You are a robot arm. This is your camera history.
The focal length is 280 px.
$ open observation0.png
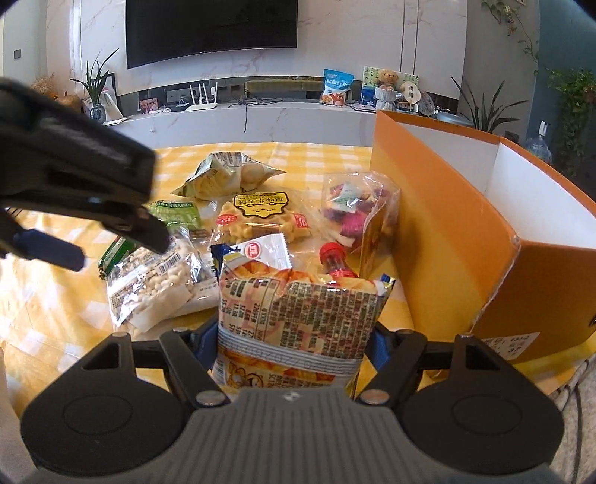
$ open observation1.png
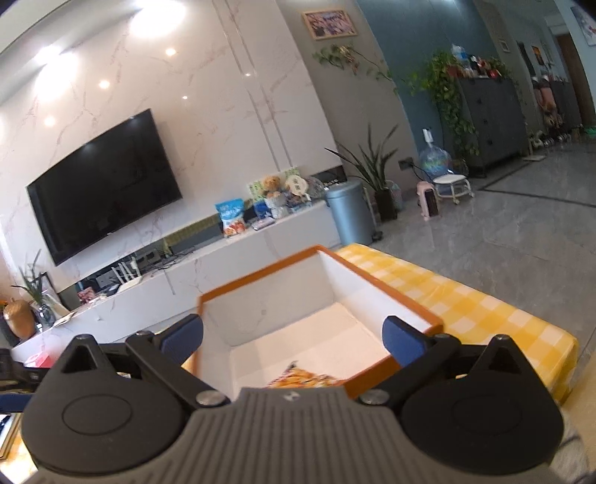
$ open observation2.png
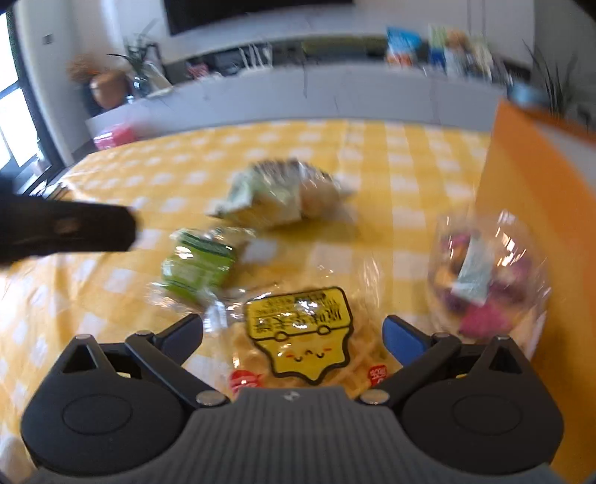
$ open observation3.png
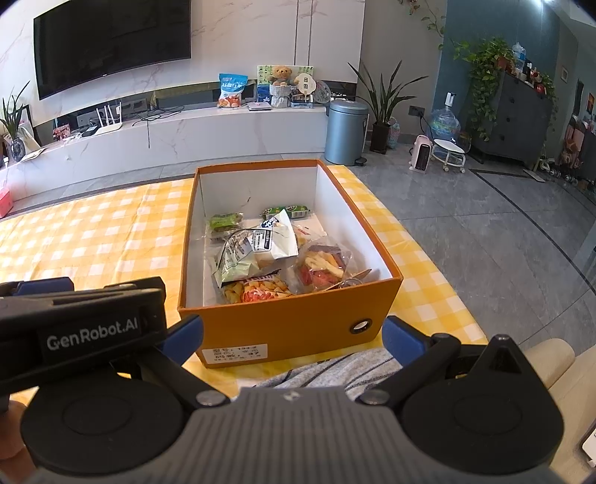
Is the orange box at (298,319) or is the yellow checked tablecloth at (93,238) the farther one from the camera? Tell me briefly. The yellow checked tablecloth is deeper.
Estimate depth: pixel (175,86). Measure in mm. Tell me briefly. The camera is 1471 mm from pixel (175,86).
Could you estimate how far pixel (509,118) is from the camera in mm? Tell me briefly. About 1778 mm from the camera.
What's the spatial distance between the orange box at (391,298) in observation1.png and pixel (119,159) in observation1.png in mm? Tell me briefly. It's about 1865 mm.
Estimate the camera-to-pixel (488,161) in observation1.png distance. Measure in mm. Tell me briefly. It's about 2018 mm away.
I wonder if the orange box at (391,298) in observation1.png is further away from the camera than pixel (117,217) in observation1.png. No
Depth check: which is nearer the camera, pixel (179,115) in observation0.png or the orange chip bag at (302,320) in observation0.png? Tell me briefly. The orange chip bag at (302,320) in observation0.png is nearer.
